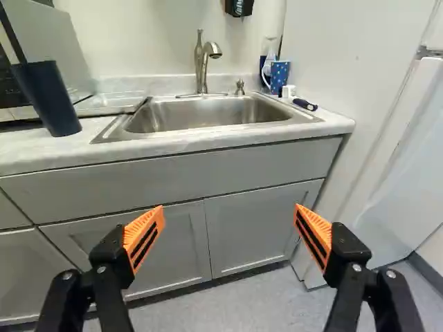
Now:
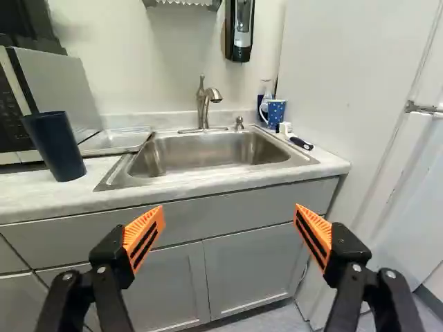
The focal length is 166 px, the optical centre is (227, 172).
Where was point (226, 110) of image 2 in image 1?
[226, 74]
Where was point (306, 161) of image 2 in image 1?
[309, 119]
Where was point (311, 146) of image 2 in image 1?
[315, 106]
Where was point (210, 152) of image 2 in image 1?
[210, 118]
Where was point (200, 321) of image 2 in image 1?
[202, 279]
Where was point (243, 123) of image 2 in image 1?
[244, 88]
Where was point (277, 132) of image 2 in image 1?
[279, 97]
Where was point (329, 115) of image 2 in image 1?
[336, 71]
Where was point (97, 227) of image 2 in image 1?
[97, 181]
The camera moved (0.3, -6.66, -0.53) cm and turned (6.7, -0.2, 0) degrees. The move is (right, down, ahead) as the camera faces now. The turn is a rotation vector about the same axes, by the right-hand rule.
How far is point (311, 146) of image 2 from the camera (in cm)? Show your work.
In image 1: (315, 106)
Lens distortion: small
Without the rotation = (315, 106) rotated by (-6.7, 0.2, 0) degrees = (312, 127)
Disparity in y = 127 - 146 = -19 px
Pixels from centre = 127 - 172 = -45 px
Depth = (focal length * move down - pixels from centre * move ahead) / disparity = (166 * (-6.66) - (-45) * (-0.53)) / (-19) = (-1105.56 - 23.85) / (-19) = -1129.41 / (-19) = 59.4 cm
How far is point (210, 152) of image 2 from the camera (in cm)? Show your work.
In image 1: (210, 118)
Lens distortion: small
Without the rotation = (210, 118) rotated by (-6.7, 0.2, 0) degrees = (211, 139)
Disparity in y = 139 - 152 = -13 px
Pixels from centre = 139 - 172 = -33 px
Depth = (focal length * move down - pixels from centre * move ahead) / disparity = (166 * (-6.66) - (-33) * (-0.53)) / (-13) = (-1105.56 - 17.49) / (-13) = -1123.05 / (-13) = 86.4 cm
